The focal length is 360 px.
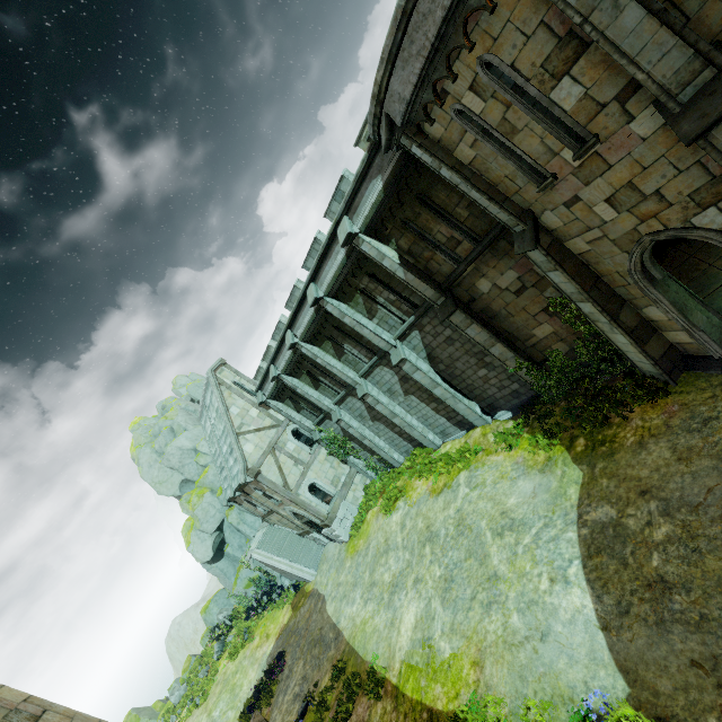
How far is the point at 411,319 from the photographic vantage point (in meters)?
14.7

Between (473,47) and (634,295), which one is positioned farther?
(634,295)

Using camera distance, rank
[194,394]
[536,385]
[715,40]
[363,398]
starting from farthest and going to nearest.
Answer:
[194,394], [363,398], [536,385], [715,40]

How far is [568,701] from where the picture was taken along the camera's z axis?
718 cm

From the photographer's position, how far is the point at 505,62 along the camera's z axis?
6359 mm

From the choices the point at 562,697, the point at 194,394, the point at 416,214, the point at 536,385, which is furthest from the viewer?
the point at 194,394

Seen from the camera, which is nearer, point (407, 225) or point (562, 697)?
point (562, 697)

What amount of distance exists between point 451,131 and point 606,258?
15.2 feet

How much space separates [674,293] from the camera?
8.34m

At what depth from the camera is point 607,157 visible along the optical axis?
6.73m

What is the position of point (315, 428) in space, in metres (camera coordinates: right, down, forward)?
(-3.08, 4.52, 24.31)

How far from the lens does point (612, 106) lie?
6.17 metres

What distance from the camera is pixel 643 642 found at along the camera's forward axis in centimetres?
670

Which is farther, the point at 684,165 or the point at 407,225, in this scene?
the point at 407,225

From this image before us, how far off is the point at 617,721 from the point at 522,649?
7.56ft

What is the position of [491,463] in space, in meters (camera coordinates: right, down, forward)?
(5.13, 4.02, 14.20)

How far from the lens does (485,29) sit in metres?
6.16

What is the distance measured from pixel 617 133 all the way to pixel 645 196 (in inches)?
52.6

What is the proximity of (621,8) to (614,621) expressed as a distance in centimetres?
1068

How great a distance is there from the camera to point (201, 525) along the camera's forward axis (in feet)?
108

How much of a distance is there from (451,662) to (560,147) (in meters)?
12.7

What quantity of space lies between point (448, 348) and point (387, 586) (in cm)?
1060

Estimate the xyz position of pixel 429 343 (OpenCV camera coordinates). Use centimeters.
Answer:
(287, -74, 1520)
